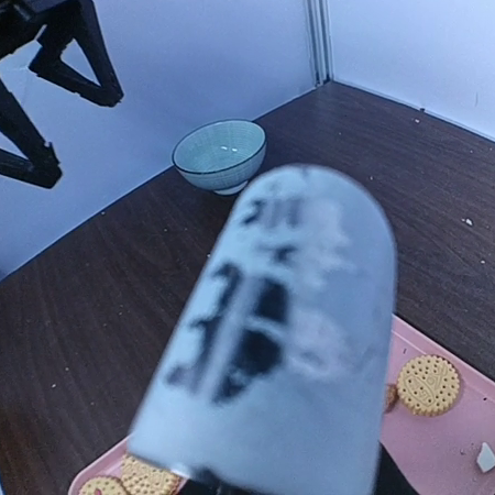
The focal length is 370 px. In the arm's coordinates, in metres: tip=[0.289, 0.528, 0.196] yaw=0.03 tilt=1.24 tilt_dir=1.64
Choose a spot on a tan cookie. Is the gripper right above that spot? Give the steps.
Tan cookie: pixel (428, 380)
Going straight down, the gripper lands: below the image
Offset right in the image ≈ 0.078 m
Offset up in the image ≈ 0.075 m
Image right, in the arm's axes = (cos(yaw), sin(yaw)) = (cos(0.03), sin(0.03)) = (1.000, 0.030)
Image up, in the arm's axes = (-sin(yaw), cos(yaw)) = (-0.030, 1.000)
Move = offset right × image right + offset up × image up = 0.078 × (1.000, 0.030) + 0.075 × (-0.030, 1.000) = (0.076, 0.077) m
Target = tip + move = (0.289, 0.528) + (0.076, 0.077) = (0.365, 0.605) m
Length of the move = √(0.076² + 0.077²) = 0.108 m
Lined up (within 0.02 m)? 0.108 ≥ 0.02, so no
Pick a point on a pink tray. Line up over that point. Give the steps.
Pink tray: pixel (435, 450)
Going straight down, the gripper lands: below the image
Offset right in the image ≈ 0.077 m
Offset up in the image ≈ 0.023 m
Image right, in the arm's axes = (cos(yaw), sin(yaw)) = (cos(0.03), sin(0.03)) = (1.000, 0.030)
Image up, in the arm's axes = (-sin(yaw), cos(yaw)) = (-0.030, 1.000)
Move = offset right × image right + offset up × image up = 0.077 × (1.000, 0.030) + 0.023 × (-0.030, 1.000) = (0.076, 0.025) m
Target = tip + move = (0.289, 0.528) + (0.076, 0.025) = (0.365, 0.553) m
Length of the move = √(0.076² + 0.025²) = 0.080 m
Lined up before the move (within 0.02 m)? 0.080 ≥ 0.02, so no
